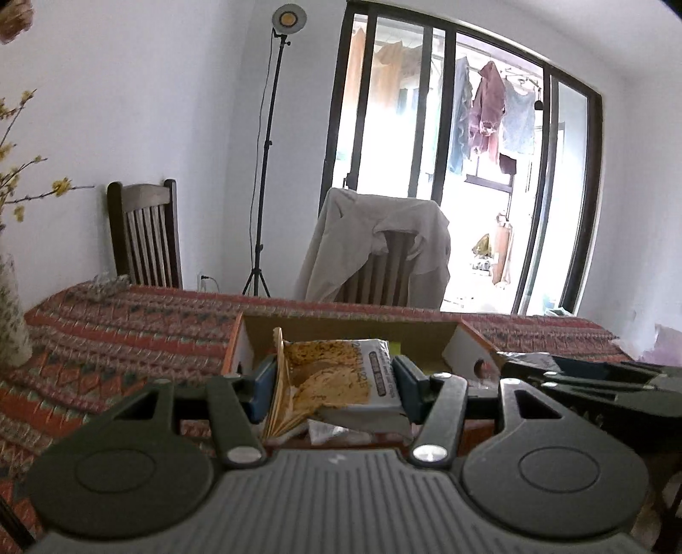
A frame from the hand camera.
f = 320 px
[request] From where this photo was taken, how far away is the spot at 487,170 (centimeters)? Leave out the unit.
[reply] 344.7
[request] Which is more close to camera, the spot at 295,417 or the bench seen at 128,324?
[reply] spot at 295,417
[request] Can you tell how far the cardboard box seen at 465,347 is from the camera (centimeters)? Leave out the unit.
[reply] 43.8
